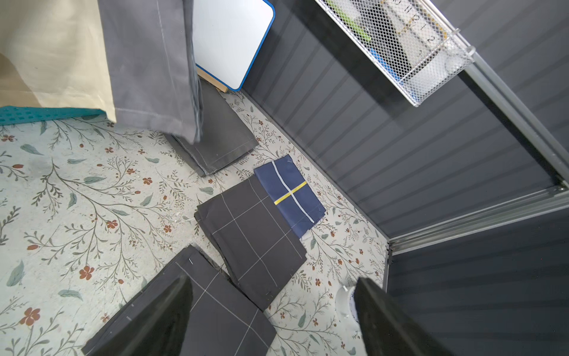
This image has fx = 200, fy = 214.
1. How far is the fingertip position from the checked cloths seen at 255,234? Measure in meters. No need to be exact. Number only.
0.37
